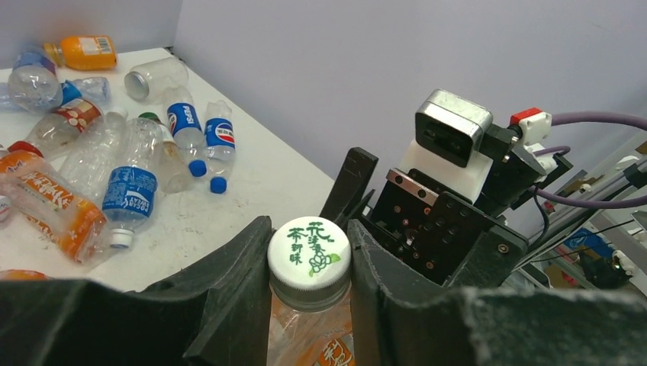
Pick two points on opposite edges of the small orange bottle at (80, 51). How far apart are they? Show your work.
Physical span ~ 6.4 cm
Opposite edges: (80, 36), (80, 69)
Apparent span = 69 - 36 = 33 px
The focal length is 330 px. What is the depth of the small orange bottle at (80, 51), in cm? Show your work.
Distance = focal length * physical span / apparent span = 330 * 6.4 / 33 = 64.0 cm
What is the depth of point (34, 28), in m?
0.60
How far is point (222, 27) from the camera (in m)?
0.83
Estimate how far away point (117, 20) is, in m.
0.73
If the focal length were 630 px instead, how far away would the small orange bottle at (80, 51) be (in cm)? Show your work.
Distance = focal length * physical span / apparent span = 630 * 6.4 / 33 = 122.2 cm
